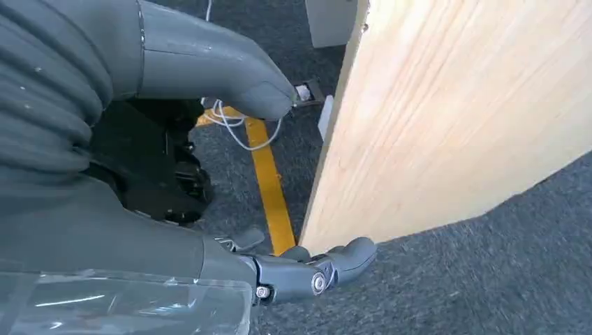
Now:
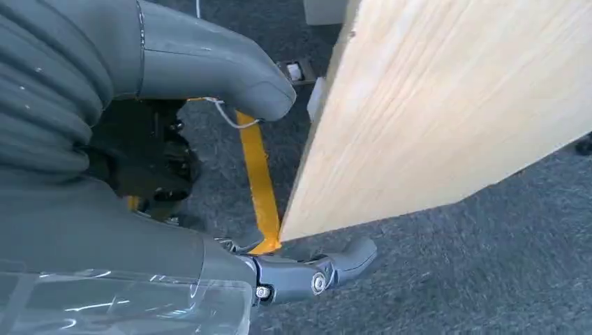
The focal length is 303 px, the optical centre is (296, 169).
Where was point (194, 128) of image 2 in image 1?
[206, 152]
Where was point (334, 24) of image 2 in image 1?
[339, 44]
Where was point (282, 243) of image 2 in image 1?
hidden
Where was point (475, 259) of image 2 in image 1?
[506, 275]
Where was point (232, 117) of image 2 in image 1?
[244, 140]
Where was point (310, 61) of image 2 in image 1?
[318, 81]
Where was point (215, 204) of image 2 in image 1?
[229, 228]
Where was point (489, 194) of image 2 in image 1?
[514, 205]
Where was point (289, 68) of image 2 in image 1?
[298, 89]
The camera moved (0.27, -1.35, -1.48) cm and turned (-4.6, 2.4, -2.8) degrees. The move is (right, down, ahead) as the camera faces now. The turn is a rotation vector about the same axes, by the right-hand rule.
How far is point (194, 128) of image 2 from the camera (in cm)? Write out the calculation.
Match in image 1: (206, 152)
Lens distortion: small
Without the rotation = (206, 152) rotated by (4.6, -2.4, 2.8) degrees = (193, 122)
Disparity in y = 122 - 128 = -6 px, too small to triangulate
Depth: about 85.4 cm
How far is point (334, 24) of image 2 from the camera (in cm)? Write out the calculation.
Match in image 1: (339, 44)
Lens distortion: small
Without the rotation = (339, 44) rotated by (4.6, -2.4, 2.8) degrees = (334, 17)
Disparity in y = 17 - 24 = -7 px, too small to triangulate
Depth: about 116.3 cm
